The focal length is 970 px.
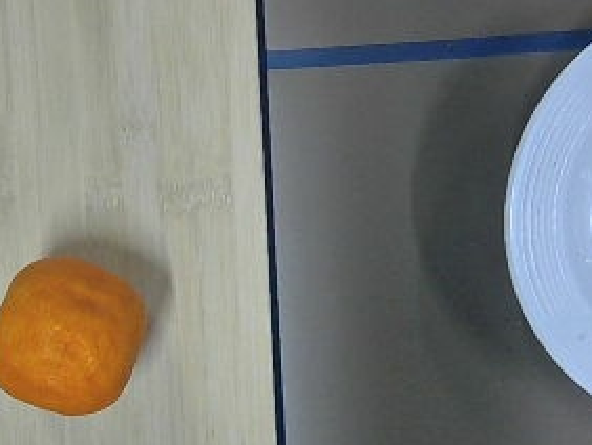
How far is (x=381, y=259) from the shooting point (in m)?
0.522

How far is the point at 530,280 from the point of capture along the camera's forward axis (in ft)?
1.609

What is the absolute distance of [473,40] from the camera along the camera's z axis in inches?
19.92

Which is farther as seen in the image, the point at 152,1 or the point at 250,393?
the point at 250,393

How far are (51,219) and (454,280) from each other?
21.6cm

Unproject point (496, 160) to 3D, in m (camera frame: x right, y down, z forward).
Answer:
(0.105, -0.033, 0.516)

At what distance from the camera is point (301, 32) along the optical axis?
503 mm

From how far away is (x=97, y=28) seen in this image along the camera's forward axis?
0.493 m

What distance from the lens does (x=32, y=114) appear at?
0.499 metres

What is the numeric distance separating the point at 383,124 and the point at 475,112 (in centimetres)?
4.9

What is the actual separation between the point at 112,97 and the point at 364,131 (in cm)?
13.2

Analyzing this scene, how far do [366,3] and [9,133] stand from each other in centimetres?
19.7

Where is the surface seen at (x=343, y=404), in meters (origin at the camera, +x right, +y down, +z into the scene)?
(0.025, 0.099, 0.533)

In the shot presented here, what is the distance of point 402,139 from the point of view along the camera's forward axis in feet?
1.682

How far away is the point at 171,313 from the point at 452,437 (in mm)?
167

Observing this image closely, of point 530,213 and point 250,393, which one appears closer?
point 530,213

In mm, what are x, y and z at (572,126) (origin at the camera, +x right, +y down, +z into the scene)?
(135, -47, 483)

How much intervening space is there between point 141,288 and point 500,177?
198 millimetres

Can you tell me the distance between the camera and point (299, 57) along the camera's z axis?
50.4 centimetres

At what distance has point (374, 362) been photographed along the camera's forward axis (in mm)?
530
